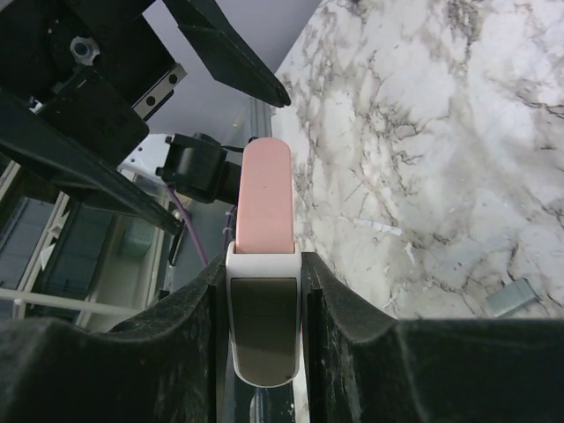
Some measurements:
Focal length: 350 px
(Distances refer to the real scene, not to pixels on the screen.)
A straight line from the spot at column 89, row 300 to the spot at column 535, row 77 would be 2.2 m long.
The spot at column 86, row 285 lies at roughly 1.9 m from the camera.
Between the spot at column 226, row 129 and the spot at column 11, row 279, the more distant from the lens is the spot at column 11, row 279.
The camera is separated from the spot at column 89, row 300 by 1.9 m.
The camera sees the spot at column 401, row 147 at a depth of 0.3 m.
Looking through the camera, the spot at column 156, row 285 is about 2.2 m away.
